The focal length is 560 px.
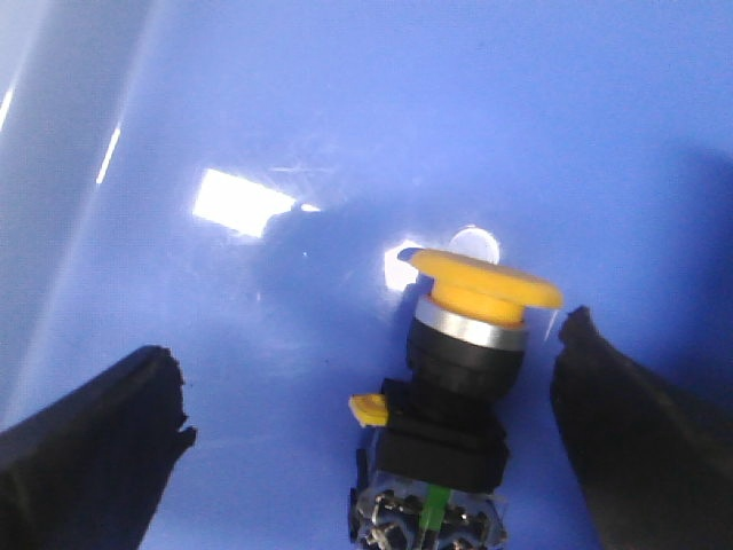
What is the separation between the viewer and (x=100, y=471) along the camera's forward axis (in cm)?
7.5

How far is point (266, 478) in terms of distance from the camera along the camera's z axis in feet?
0.527

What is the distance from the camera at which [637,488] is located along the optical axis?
0.081 m

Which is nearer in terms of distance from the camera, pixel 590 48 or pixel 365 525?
pixel 365 525

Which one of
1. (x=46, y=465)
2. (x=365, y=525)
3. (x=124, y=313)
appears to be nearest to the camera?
(x=46, y=465)

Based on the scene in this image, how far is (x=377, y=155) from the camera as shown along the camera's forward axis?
161 mm

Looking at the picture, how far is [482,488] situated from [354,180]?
8.7 centimetres

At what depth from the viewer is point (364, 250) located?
0.161 m

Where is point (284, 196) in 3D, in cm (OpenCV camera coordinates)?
(-2.4, -1.5, 16.0)

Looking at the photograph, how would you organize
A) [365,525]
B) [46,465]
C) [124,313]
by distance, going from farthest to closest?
1. [124,313]
2. [365,525]
3. [46,465]

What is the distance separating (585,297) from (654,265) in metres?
0.022

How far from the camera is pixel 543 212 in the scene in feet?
0.536

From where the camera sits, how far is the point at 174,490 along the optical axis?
160 millimetres

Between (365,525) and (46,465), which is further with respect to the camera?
(365,525)

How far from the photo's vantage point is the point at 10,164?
136mm

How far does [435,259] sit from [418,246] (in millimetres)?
24

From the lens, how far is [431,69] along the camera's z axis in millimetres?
162

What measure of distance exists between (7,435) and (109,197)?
10.0cm

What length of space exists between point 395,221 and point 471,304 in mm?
39

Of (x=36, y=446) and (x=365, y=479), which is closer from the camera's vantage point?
(x=36, y=446)

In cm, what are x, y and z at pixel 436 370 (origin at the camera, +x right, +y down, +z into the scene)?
(1.7, 2.9, 13.5)

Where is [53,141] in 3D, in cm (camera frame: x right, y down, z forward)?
(-8.0, -2.7, 14.4)
